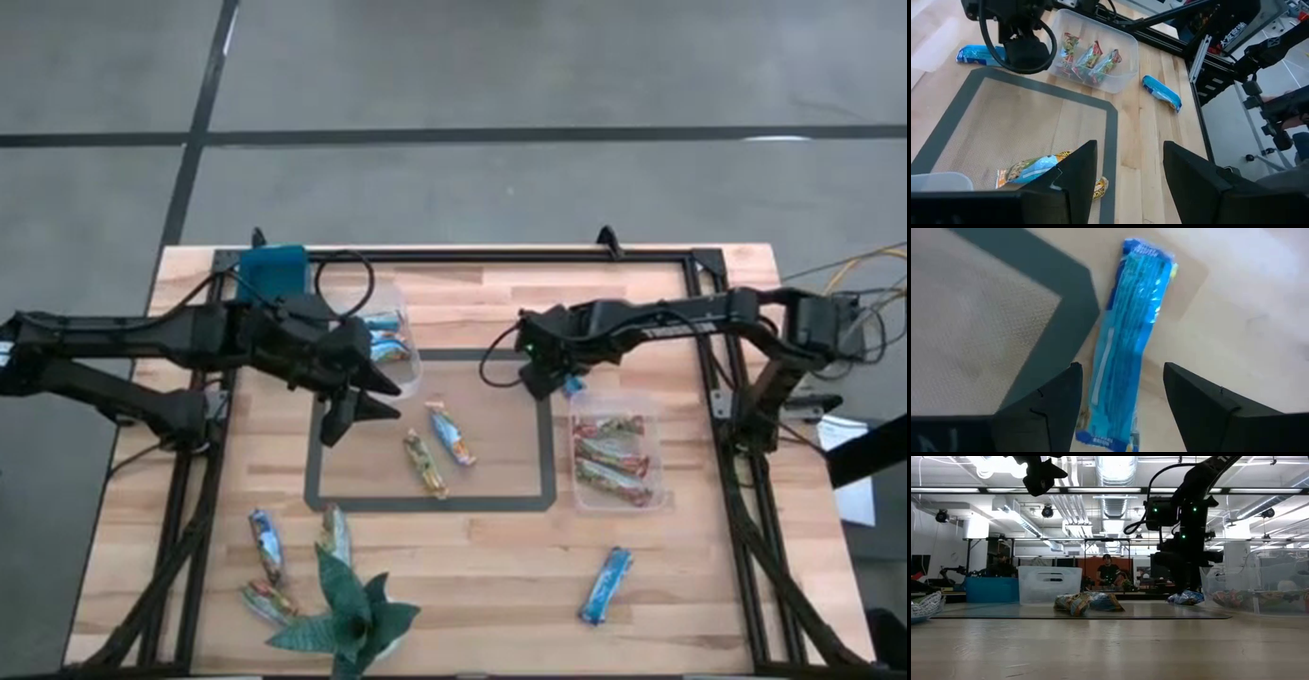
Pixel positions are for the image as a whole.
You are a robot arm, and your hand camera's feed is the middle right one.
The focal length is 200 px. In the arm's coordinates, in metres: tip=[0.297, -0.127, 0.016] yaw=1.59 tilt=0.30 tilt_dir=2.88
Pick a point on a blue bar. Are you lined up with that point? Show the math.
Blue bar: at (1130, 340)
Spot straight below the gripper: (1128, 372)
Error right in the image ≈ 0.000 m
Error up in the image ≈ 0.018 m
Image right, in the arm's axes = (cos(yaw), sin(yaw)) = (cos(1.59), sin(1.59)) = (-0.019, 1.000)
Image up, in the arm's axes = (-sin(yaw), cos(yaw)) = (-1.000, -0.019)
Move = error right * image right + error up * image up = 0.000 * (-0.019, 1.000) + 0.018 * (-1.000, -0.019) = (-0.018, 0.000) m
Target = tip + move = (0.297, -0.127) + (-0.018, 0.000) = (0.279, -0.127) m
Distance to move = sqrt((-0.018)^2 + 0.000^2) = 0.018 m
Lined up (within 0.02 m)? 0.018 < 0.02, so yes
